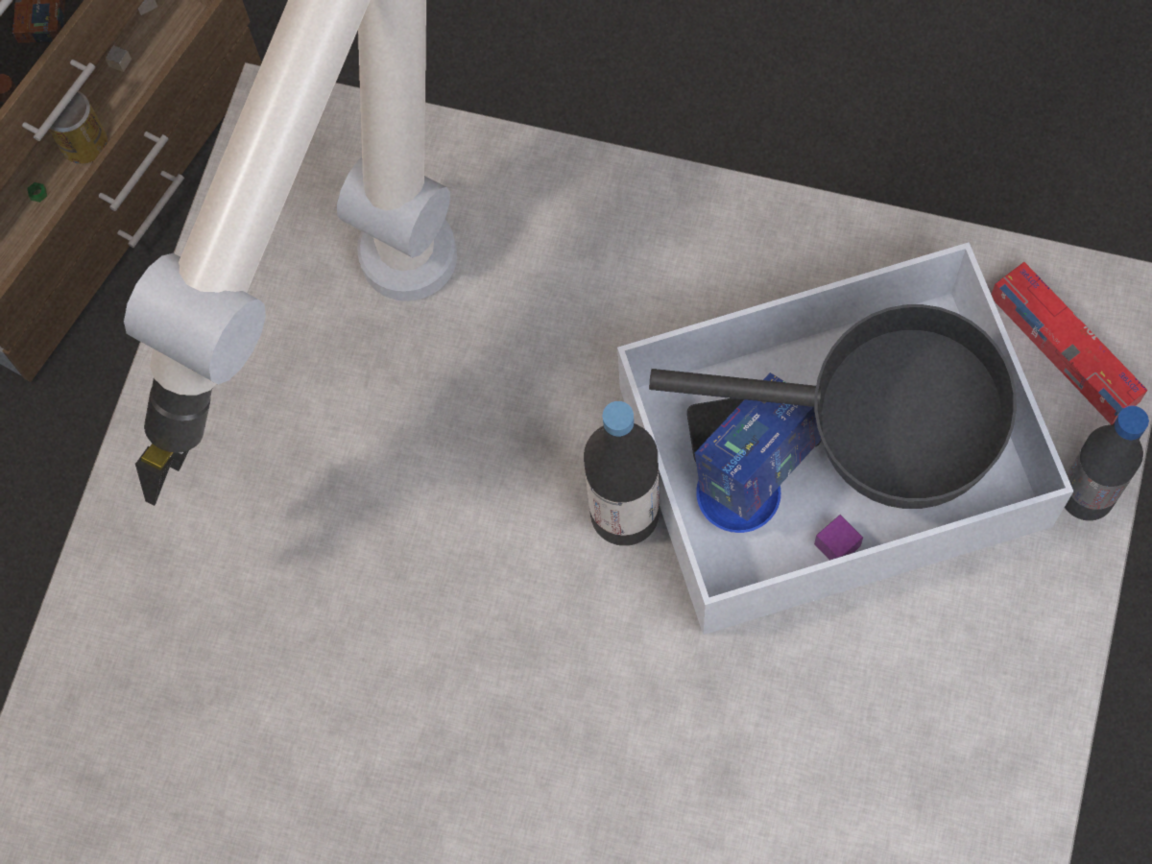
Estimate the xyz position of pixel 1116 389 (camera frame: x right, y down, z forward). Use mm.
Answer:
(593, -47, 2173)

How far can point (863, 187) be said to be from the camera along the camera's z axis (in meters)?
3.185

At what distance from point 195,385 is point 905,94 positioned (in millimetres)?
1755

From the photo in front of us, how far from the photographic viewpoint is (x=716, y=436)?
207.6 cm

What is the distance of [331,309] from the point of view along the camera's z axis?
2291mm

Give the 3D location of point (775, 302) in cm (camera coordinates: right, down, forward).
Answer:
(21.5, -13.9, 213.8)

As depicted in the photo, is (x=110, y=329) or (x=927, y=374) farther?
(x=110, y=329)

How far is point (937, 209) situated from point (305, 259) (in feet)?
4.076

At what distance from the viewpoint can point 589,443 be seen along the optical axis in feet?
6.587

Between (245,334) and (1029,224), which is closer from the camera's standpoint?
(245,334)

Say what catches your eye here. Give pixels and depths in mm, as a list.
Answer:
- box [1068,342]: 2195 mm
- pot [897,403]: 2099 mm

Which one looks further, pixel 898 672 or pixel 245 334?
pixel 898 672

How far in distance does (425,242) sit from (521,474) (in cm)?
27.9

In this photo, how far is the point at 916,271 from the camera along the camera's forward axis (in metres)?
2.167

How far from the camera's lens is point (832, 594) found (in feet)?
7.038

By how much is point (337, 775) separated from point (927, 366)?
761 mm

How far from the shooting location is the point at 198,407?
1.855 meters

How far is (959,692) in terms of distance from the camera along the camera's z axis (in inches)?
82.76
